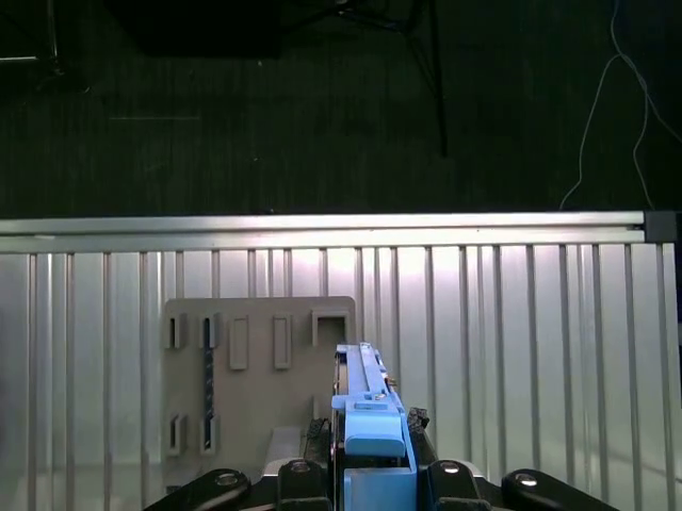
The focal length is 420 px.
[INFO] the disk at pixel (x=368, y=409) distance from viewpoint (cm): 14.7
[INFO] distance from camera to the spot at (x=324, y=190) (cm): 128.6
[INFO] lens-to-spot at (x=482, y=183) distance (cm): 130.9
